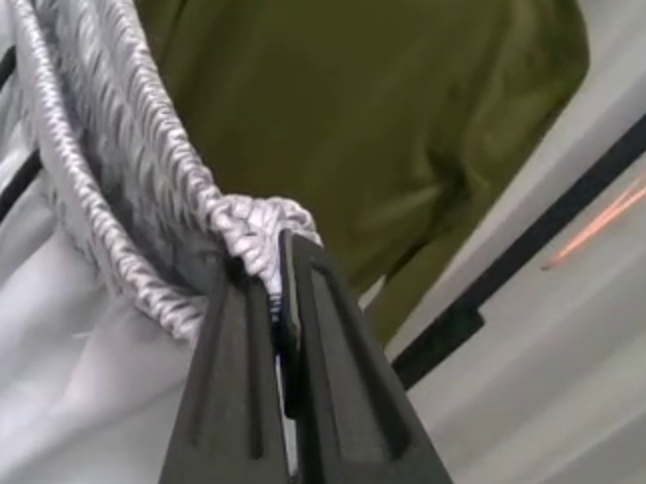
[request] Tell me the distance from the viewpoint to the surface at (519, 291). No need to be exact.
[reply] The estimated depth of the surface at (519, 291) from the camera is 124 centimeters.
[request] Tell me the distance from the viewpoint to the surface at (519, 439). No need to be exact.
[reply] The estimated depth of the surface at (519, 439) from the camera is 134 centimeters.
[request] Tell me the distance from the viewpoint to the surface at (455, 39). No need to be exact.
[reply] The estimated depth of the surface at (455, 39) from the camera is 62 centimeters.
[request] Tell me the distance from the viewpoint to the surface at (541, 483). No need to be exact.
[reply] The estimated depth of the surface at (541, 483) from the camera is 131 centimeters.
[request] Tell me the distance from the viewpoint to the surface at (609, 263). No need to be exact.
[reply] The estimated depth of the surface at (609, 263) from the camera is 117 centimeters.
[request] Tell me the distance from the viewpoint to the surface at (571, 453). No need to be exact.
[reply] The estimated depth of the surface at (571, 453) from the camera is 127 centimeters.
